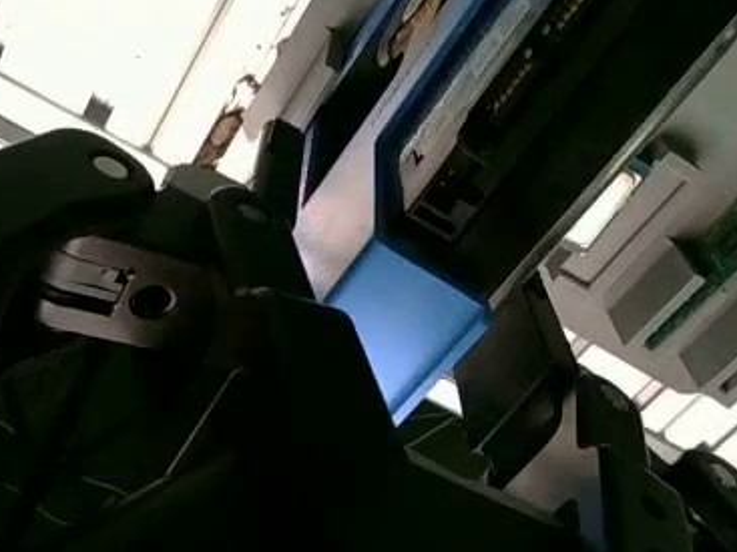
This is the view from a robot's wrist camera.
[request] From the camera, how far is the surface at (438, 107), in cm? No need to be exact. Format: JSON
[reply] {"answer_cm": 13}
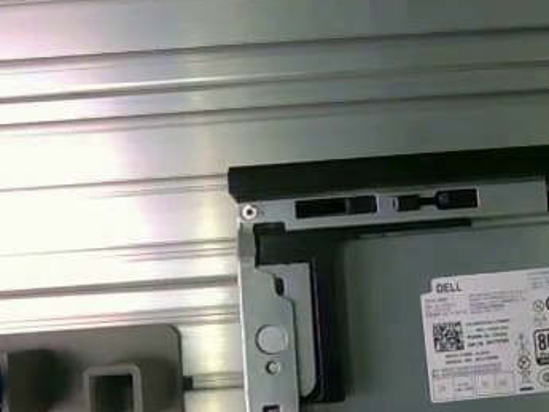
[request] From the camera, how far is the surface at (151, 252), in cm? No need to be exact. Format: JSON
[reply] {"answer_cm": 39}
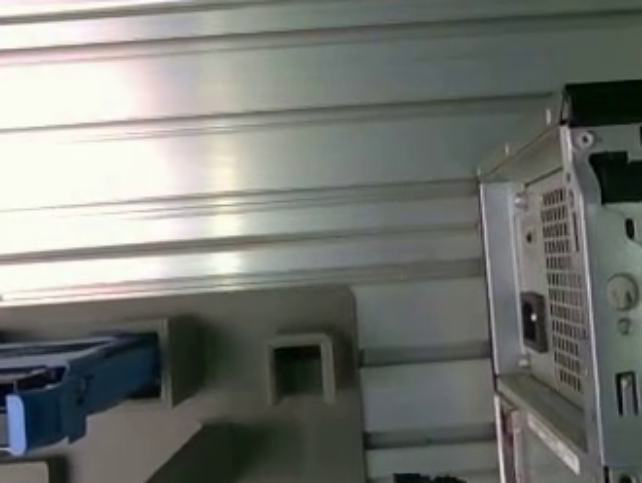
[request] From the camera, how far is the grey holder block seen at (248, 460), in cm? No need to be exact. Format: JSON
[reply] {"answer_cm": 37}
